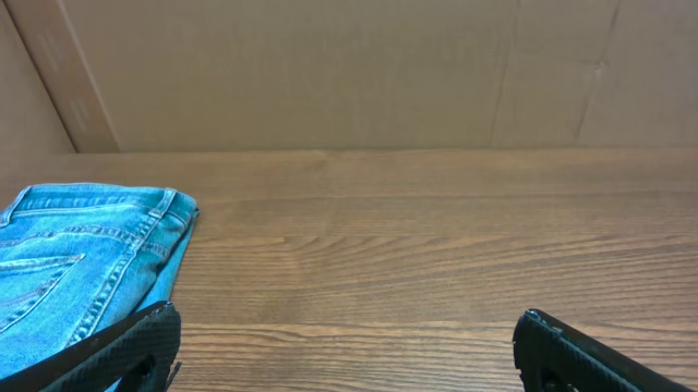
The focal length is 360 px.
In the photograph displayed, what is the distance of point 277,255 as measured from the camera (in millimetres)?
377

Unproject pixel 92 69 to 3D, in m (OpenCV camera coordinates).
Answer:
(-0.419, -0.208, 0.569)

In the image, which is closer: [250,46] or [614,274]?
[614,274]

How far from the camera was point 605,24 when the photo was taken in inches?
20.03

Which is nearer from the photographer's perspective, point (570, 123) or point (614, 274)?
point (614, 274)

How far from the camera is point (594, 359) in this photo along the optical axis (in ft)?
0.219

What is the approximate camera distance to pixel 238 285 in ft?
1.114

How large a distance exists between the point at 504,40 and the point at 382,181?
279 mm

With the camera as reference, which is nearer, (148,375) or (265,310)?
(148,375)

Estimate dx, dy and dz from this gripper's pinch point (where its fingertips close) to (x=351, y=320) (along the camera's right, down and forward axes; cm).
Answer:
(0.2, 7.2, 20.7)

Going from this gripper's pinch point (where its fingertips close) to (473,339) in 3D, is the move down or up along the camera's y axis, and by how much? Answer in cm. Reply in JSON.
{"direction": "down", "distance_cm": 8.0}

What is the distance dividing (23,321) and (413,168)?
1.535ft

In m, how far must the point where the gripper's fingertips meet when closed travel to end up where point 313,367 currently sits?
0.195

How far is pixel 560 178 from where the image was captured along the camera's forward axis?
0.515 m

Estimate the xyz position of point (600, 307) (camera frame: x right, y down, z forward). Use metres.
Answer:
(0.219, 0.097, 0.307)

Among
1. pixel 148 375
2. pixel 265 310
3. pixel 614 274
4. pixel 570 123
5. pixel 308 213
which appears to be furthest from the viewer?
pixel 570 123

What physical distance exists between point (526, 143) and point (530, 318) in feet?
1.952

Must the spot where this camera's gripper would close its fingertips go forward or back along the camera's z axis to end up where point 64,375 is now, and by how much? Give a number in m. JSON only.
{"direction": "back", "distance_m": 0.037}

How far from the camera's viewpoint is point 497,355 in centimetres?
26.9

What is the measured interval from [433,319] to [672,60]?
569 millimetres

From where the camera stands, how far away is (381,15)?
0.513m

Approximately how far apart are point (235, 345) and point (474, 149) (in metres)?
0.491

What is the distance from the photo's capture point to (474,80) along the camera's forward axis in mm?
556

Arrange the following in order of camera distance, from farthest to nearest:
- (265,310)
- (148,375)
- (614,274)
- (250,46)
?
(250,46) > (614,274) > (265,310) > (148,375)

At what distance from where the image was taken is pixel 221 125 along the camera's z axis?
0.613 m

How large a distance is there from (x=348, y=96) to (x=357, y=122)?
0.154 feet

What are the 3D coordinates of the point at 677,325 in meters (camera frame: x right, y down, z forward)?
(0.270, 0.106, 0.289)
